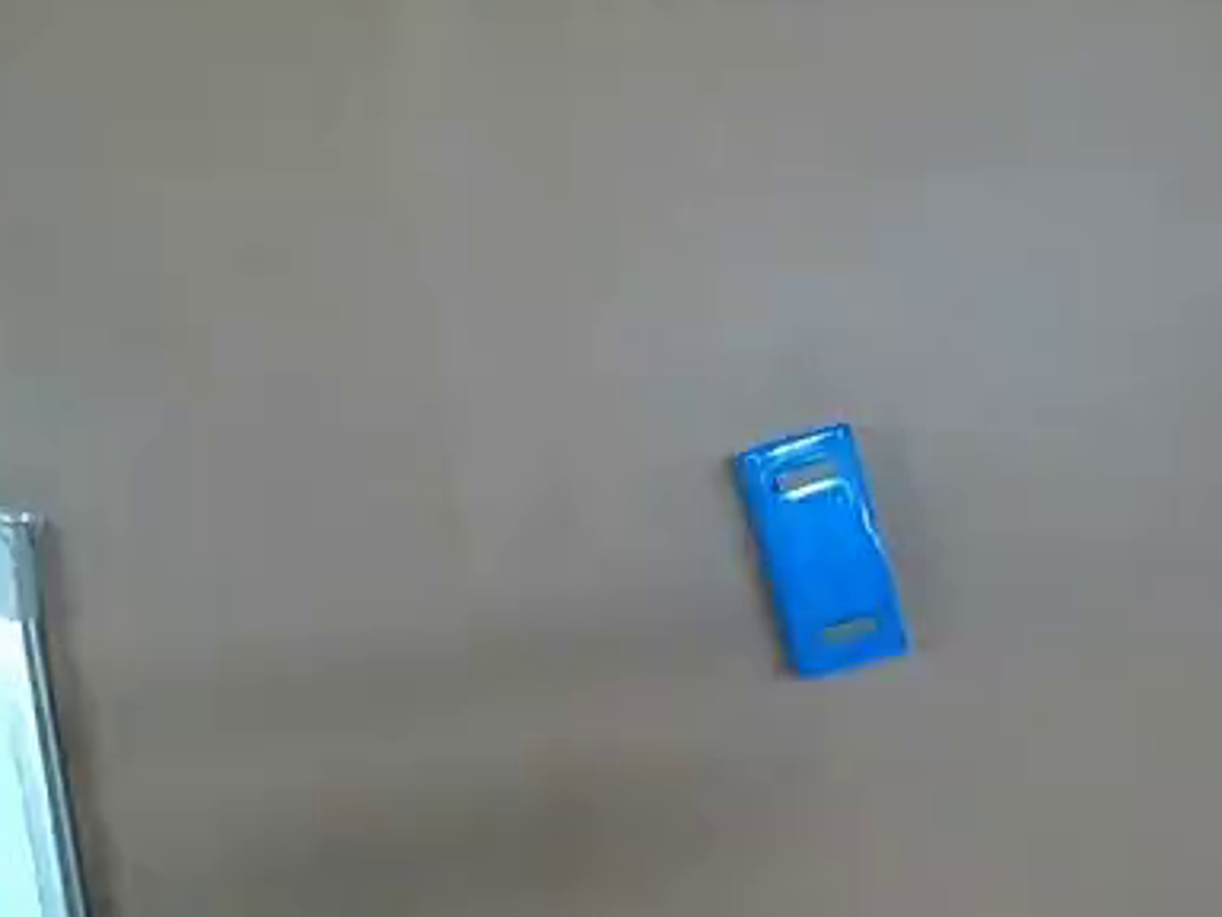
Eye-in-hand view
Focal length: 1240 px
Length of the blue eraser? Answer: About 11 centimeters, I think.
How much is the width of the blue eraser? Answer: 5 centimeters or so.
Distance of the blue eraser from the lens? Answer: The depth is 55 centimeters.
